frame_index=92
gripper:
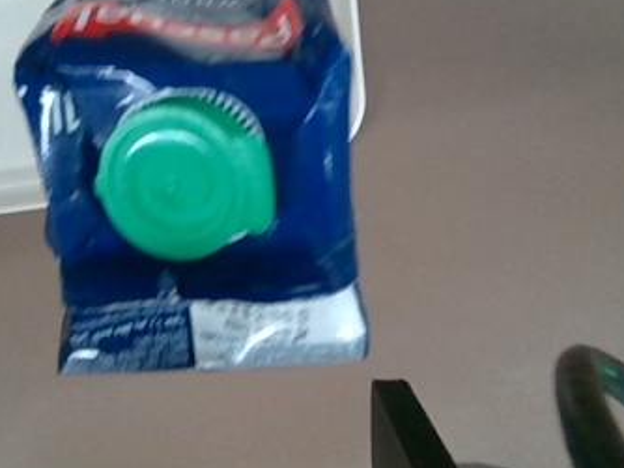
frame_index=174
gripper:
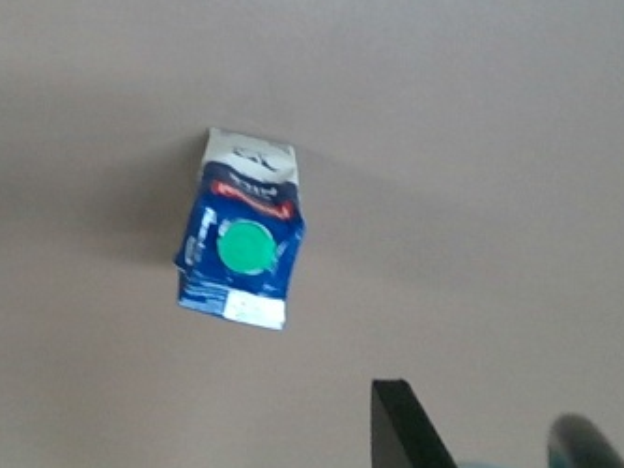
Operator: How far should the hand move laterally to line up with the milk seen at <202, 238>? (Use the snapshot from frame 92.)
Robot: right by 10 millimeters
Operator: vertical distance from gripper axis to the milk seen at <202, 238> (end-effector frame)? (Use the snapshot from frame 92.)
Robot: up by 41 millimeters
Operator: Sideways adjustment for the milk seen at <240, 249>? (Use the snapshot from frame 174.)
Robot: right by 34 millimeters
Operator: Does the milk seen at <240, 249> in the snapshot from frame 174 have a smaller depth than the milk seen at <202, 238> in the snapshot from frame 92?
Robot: no
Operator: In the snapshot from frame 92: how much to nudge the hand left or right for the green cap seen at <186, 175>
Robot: right by 7 millimeters
